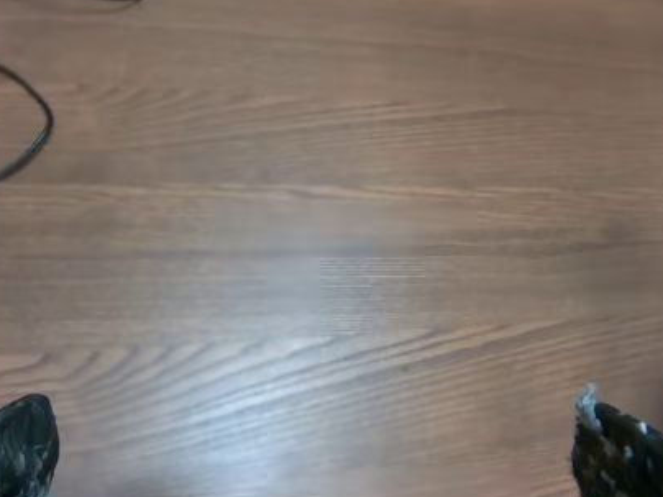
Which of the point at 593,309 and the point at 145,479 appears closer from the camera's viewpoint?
the point at 145,479

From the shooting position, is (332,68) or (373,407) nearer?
(373,407)

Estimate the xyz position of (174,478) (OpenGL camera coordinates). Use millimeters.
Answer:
(-127, -185, -429)

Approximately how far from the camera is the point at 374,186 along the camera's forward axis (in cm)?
58.8

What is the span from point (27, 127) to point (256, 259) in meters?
0.261

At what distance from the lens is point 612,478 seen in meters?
0.085

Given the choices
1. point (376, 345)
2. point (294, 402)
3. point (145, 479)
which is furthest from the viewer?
point (376, 345)

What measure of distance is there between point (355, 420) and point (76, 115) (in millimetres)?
406

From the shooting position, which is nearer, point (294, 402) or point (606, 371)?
point (294, 402)

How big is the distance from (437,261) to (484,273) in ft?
0.182

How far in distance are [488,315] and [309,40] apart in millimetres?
388

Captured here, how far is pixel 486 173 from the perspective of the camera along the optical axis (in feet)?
2.083

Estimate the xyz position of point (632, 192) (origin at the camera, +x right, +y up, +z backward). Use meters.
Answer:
(0.385, 0.072, -0.683)

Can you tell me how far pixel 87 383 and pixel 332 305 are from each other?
0.741 feet

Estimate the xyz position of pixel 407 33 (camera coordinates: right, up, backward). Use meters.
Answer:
(0.100, 0.283, -0.697)

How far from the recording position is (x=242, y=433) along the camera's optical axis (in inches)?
17.91

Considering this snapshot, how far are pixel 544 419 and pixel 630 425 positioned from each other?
497 mm

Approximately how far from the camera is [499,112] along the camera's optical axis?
0.681 meters

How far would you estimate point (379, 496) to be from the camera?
18.24 inches

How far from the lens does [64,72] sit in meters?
0.546

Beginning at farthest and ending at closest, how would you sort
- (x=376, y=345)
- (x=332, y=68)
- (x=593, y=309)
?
1. (x=332, y=68)
2. (x=593, y=309)
3. (x=376, y=345)

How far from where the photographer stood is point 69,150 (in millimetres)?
514

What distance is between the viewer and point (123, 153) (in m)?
0.528
